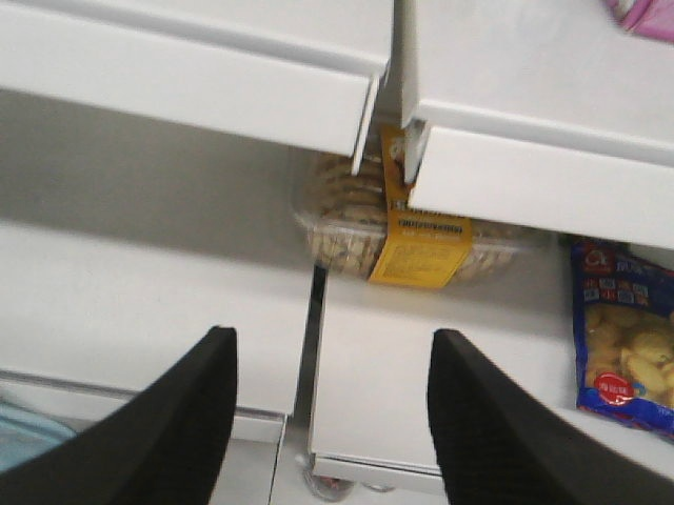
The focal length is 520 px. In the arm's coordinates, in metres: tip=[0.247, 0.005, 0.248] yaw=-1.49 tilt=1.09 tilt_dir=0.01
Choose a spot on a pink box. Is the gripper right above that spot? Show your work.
Pink box: at (649, 18)
Going straight down, the gripper lands: below the picture
Gap right in the picture ~ 0.136 m
Gap up in the picture ~ 0.171 m
Picture right, in the arm's axes = (cos(yaw), sin(yaw)) = (cos(-1.49), sin(-1.49)) = (0.081, -0.997)
Picture up, in the arm's axes = (-sin(yaw), cos(yaw)) = (0.997, 0.081)
Move = gap right * picture right + gap up * picture up = 0.136 * (0.081, -0.997) + 0.171 * (0.997, 0.081) = (0.182, -0.122) m
New position = tip + move = (0.247, 0.005) + (0.182, -0.122) = (0.429, -0.117) m
Length of the move = sqrt(0.182**2 + (-0.122)**2) = 0.219 m
Lined up (within 0.02 m)? 0.219 >= 0.02, so no
